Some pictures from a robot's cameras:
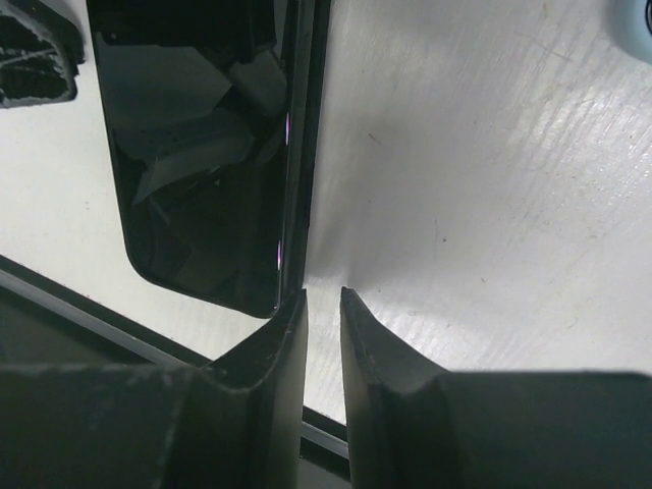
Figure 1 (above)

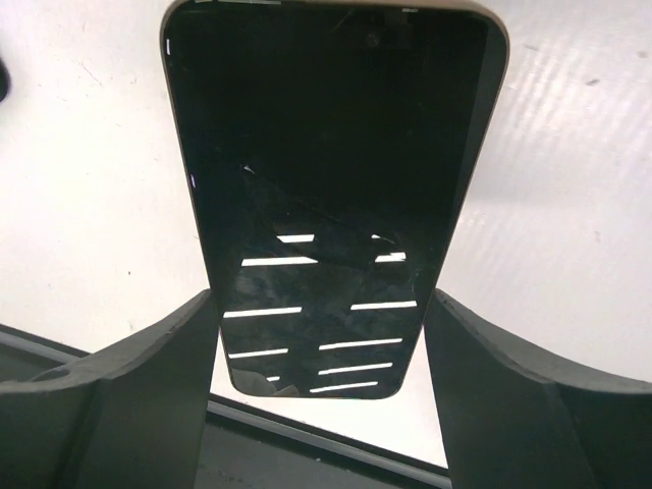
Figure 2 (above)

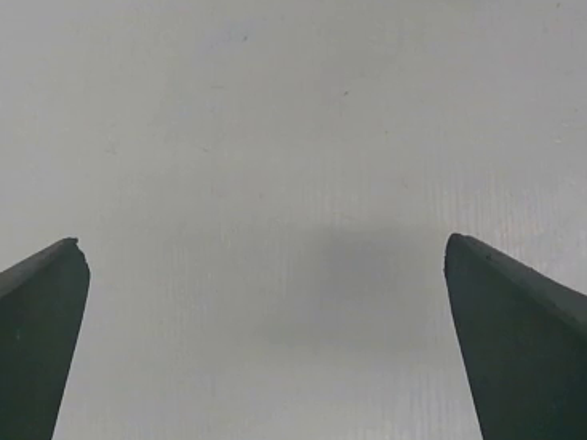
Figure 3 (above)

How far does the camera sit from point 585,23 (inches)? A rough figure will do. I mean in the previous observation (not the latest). approximately 6 in
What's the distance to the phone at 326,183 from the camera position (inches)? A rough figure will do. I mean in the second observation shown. approximately 4 in
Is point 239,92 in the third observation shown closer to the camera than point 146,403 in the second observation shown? no
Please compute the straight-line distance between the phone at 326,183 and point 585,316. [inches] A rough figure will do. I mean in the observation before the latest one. approximately 7 in
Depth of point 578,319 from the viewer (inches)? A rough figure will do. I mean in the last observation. approximately 4 in
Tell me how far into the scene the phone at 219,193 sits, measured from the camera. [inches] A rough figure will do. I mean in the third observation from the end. approximately 6 in
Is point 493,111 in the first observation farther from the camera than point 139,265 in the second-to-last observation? no
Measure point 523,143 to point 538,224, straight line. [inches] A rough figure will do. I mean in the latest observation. approximately 2 in
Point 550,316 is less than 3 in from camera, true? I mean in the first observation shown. no
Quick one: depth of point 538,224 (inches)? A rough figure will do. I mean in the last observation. approximately 15 in
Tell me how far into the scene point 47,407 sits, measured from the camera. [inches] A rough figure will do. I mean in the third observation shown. approximately 5 in
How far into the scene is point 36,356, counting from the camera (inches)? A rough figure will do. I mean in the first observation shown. approximately 10 in
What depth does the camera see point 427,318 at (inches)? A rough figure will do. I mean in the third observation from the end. approximately 6 in
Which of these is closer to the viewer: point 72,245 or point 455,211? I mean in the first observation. point 455,211
